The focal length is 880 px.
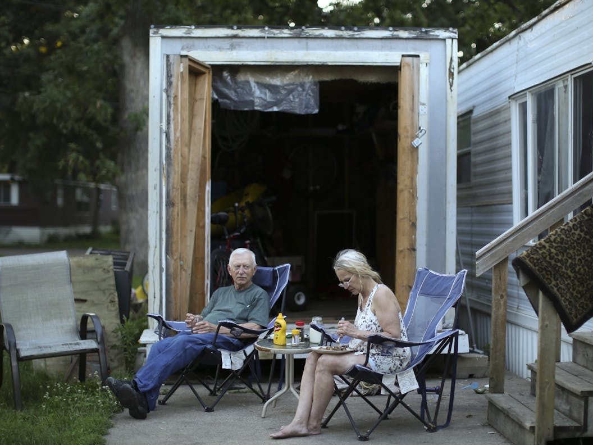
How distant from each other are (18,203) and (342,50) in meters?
29.4

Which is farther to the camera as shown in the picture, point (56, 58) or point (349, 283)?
point (56, 58)

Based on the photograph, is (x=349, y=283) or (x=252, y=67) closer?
(x=349, y=283)

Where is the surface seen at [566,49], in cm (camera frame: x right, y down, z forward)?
(210, -134, 674)

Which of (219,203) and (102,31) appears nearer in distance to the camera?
(219,203)

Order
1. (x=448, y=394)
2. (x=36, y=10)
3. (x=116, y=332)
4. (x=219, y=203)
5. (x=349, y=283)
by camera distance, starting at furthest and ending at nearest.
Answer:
(x=36, y=10) > (x=219, y=203) > (x=116, y=332) > (x=448, y=394) > (x=349, y=283)

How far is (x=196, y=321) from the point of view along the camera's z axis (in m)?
6.46

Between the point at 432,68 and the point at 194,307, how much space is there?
279 cm

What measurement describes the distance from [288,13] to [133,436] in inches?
553

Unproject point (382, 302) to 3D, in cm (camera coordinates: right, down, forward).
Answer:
(53, 49, 538)

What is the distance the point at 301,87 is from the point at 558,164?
2.23 meters

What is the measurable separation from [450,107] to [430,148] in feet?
1.24

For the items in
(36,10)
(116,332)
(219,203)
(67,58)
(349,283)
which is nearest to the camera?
(349,283)

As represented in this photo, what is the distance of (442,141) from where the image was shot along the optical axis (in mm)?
7275

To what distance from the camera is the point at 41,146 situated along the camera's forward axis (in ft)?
80.7

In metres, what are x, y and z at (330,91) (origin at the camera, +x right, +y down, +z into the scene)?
(0.41, -1.58, 10.61)

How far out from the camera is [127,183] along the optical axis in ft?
52.1

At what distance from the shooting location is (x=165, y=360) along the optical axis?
6068 mm

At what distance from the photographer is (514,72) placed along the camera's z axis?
8000mm

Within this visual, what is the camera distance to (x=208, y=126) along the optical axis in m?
7.40

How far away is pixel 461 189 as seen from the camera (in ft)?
32.2

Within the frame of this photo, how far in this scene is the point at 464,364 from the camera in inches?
293

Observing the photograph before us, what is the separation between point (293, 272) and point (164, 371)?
4232 mm
